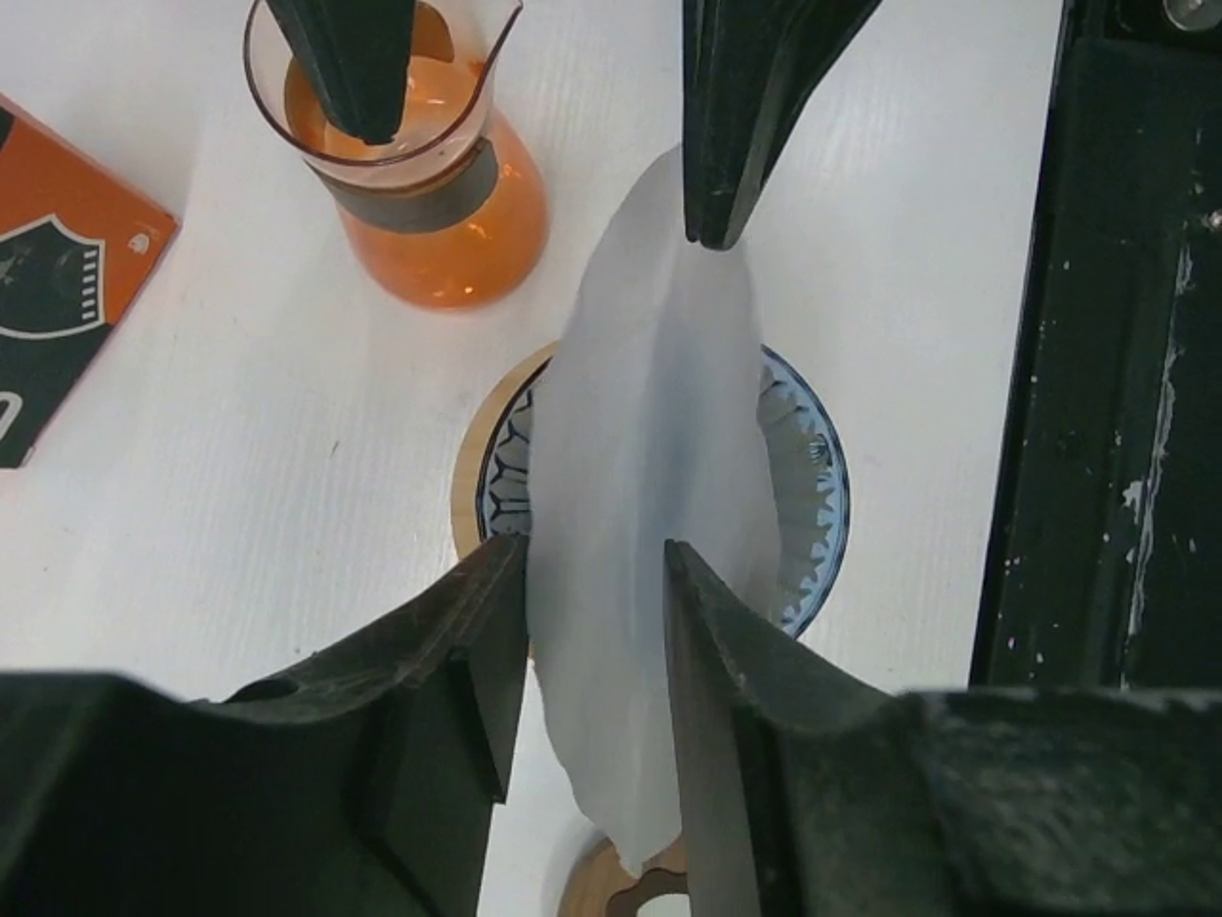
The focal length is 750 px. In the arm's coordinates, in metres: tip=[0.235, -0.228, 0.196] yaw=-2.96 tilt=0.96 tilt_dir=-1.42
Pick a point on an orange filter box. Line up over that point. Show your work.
Orange filter box: at (83, 237)
Going straight down, the gripper lands at: (596, 546)
Offset right in the image ≈ -0.205 m
Offset up in the image ≈ 0.114 m
Image right, in the arm's axes = (cos(yaw), sin(yaw)) = (cos(-2.96), sin(-2.96)) = (-0.984, -0.181)
Image up, in the arm's axes = (-sin(yaw), cos(yaw)) = (0.181, -0.984)
Move = offset right * image right + offset up * image up = -0.205 * (-0.984, -0.181) + 0.114 * (0.181, -0.984) = (0.222, -0.075) m
Target = tip + move = (0.235, -0.228) + (0.222, -0.075) = (0.457, -0.303) m
Length of the move = sqrt(0.222^2 + (-0.075)^2) = 0.234 m
Lined up before the move (within 0.02 m)? 0.234 >= 0.02, so no
